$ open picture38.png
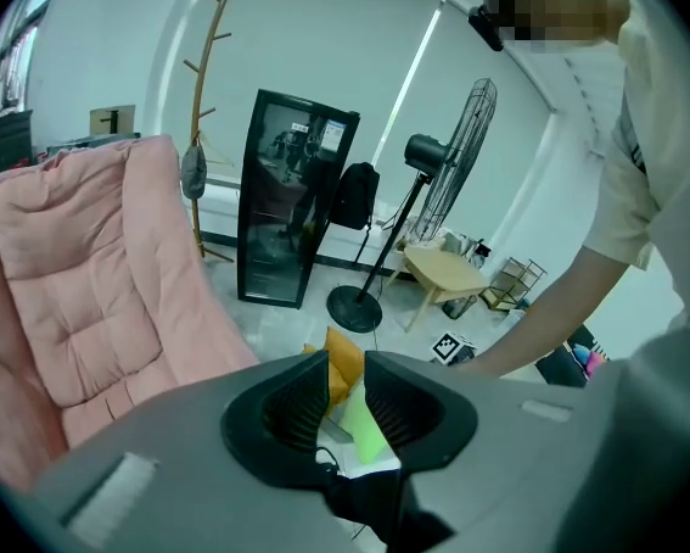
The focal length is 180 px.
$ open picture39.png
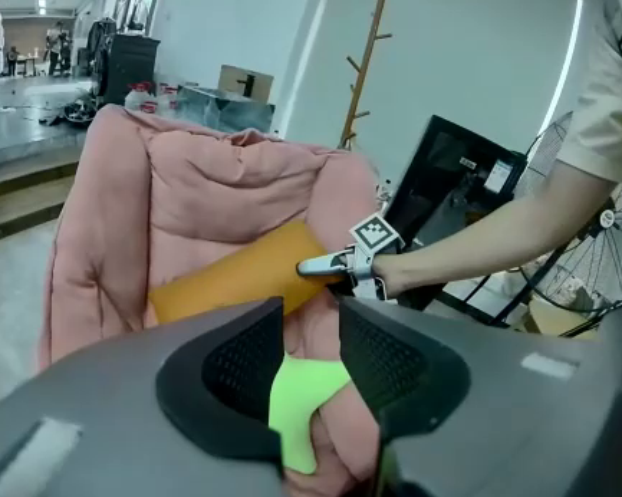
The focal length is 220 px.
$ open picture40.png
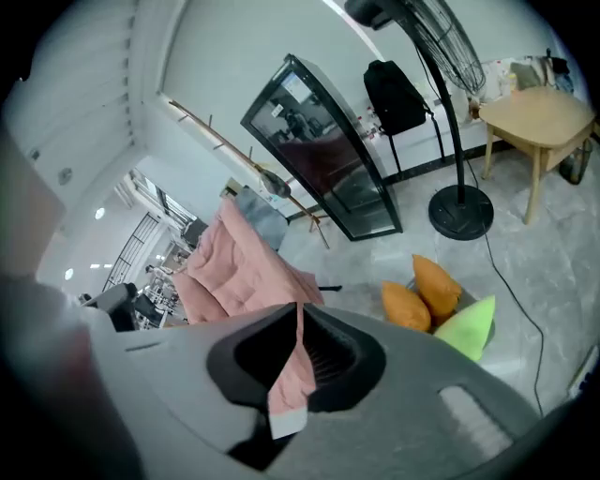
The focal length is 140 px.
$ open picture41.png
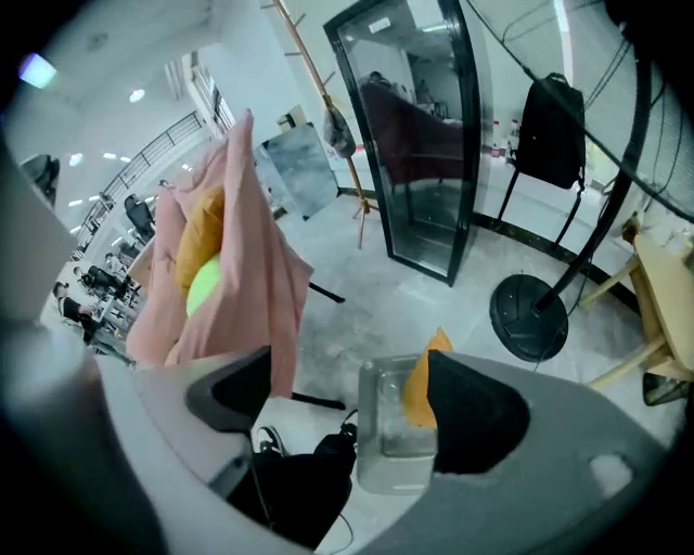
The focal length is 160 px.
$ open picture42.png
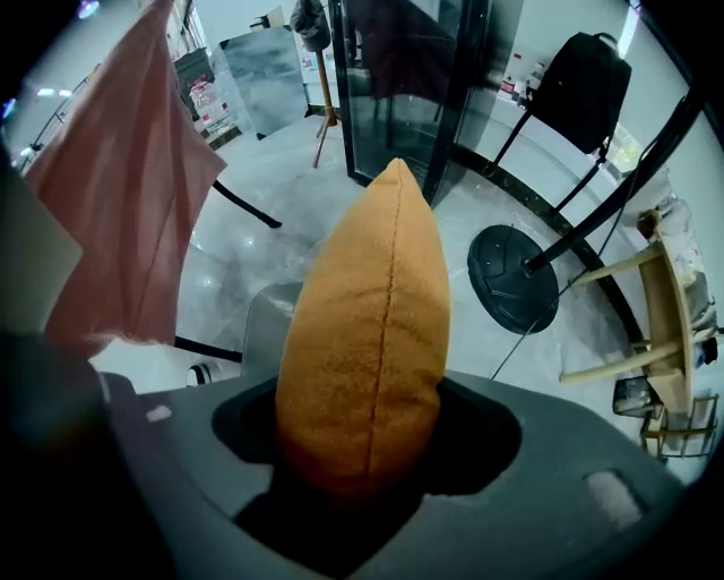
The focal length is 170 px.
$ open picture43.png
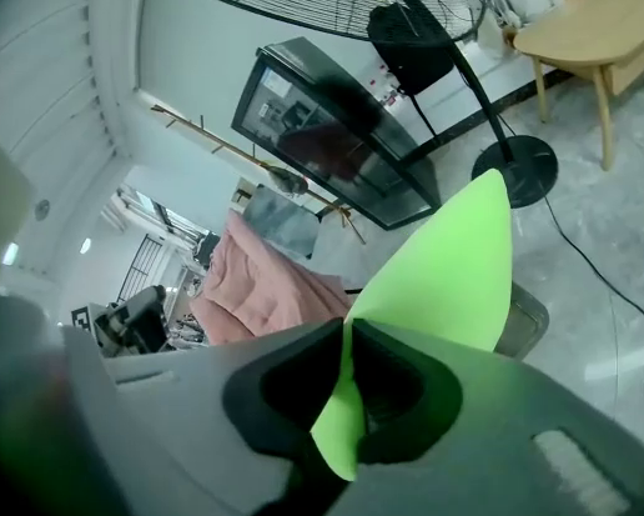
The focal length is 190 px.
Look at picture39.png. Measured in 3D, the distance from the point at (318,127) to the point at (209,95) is 81.5 centimetres.
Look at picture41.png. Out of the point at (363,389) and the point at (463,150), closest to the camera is the point at (463,150).
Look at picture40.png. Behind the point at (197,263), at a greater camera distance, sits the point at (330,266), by 45.5 centimetres.
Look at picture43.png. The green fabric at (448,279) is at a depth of 10.4 centimetres.
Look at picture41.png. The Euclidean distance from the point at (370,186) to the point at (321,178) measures 50.1 centimetres.
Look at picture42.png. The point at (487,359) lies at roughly 40.9 centimetres from the camera.
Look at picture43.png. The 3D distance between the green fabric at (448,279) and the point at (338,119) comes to 67.7 centimetres.
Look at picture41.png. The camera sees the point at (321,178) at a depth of 147.2 centimetres.
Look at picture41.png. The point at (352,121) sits 110.9 centimetres from the camera.
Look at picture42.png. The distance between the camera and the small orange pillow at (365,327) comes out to 6.6 centimetres.
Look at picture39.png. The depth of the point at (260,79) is 122.5 centimetres.
